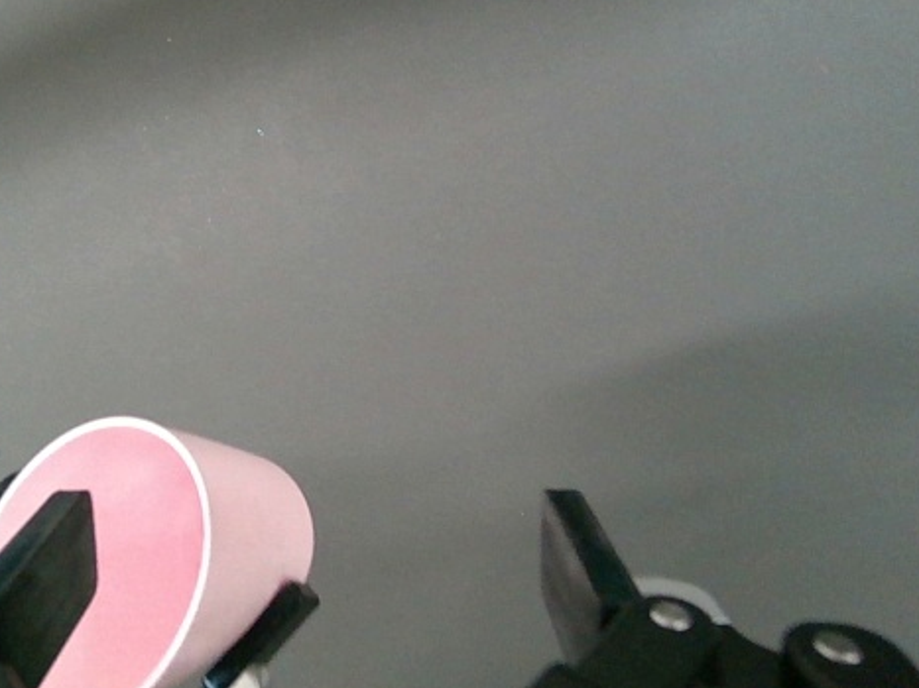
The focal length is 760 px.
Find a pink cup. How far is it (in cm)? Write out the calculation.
Location: (237, 531)
Edges: (77, 427), (202, 670)
Size in pixels = sqrt((202 - 77)**2 + (670 - 427)**2) = 273 px
Real size ~ 8.1 cm
Distance = focal length * real size / size in pixels = 760 * 8.1 / 273 = 22.5 cm
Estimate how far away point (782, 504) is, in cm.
51.0
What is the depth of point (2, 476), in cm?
68.4
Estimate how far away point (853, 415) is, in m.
0.495
